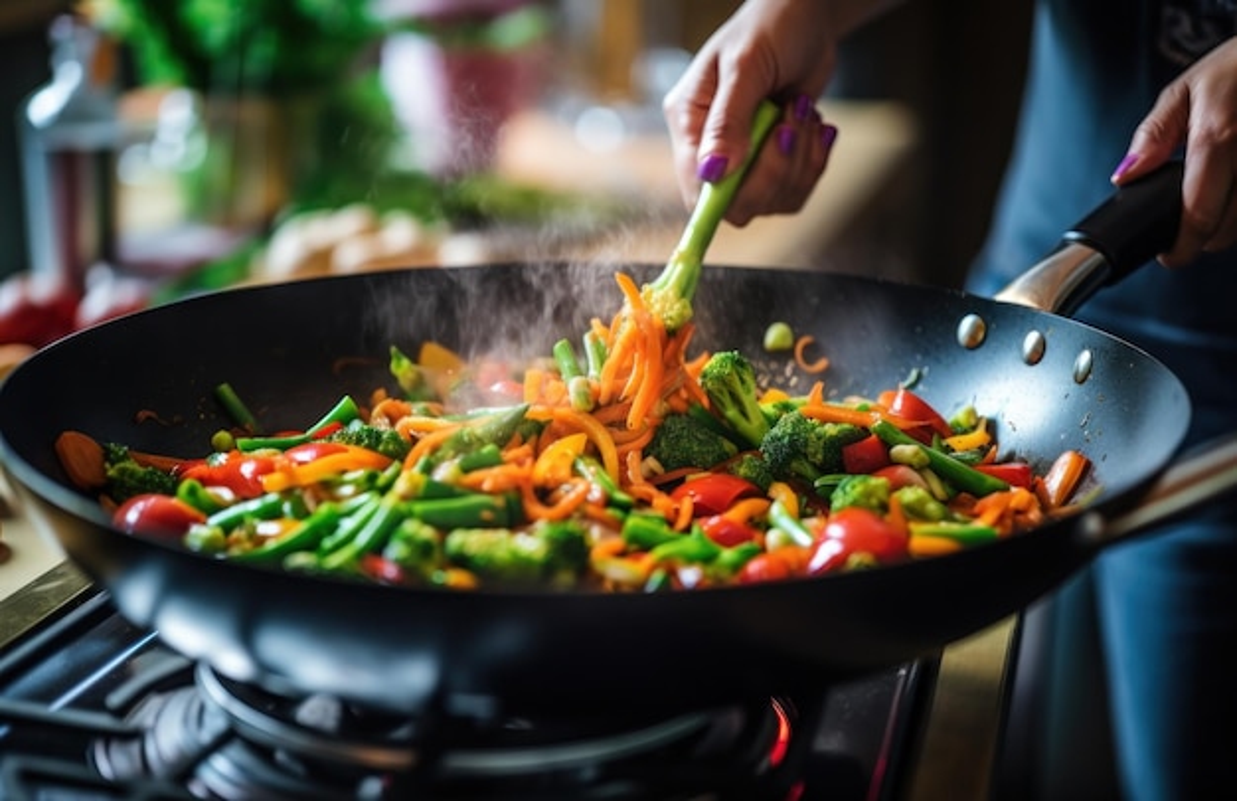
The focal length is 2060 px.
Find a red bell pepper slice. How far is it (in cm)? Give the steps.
Pixel: (856, 540)
Endpoints: (813, 548), (906, 533)
Span in the image = √((906 - 813)² + (548 - 533)²) = 94 px
Real span ≈ 2.7 cm
Depth = focal length × real span / span in the image = 2060 × 2.7 / 94 = 59.2 cm
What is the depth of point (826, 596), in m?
0.516
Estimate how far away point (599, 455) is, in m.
0.670
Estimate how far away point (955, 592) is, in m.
0.533
